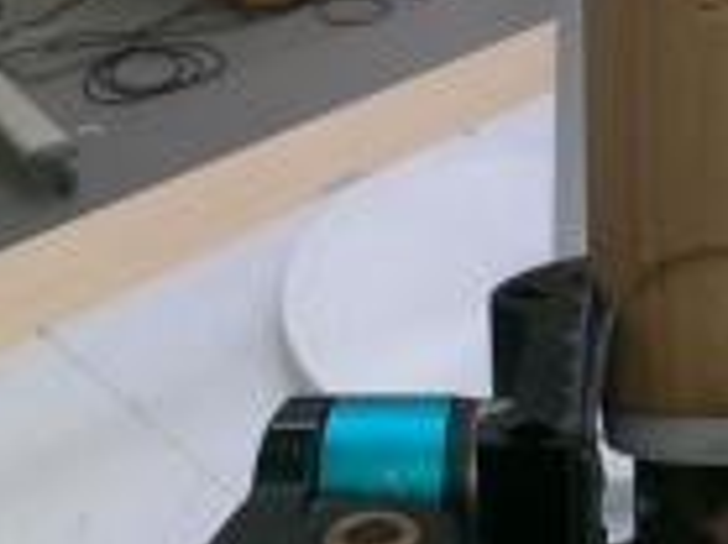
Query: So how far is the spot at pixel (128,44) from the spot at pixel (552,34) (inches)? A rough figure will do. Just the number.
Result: 67
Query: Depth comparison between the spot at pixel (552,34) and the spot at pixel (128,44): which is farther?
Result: spot at pixel (128,44)
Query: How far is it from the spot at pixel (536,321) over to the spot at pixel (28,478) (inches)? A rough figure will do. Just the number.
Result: 12
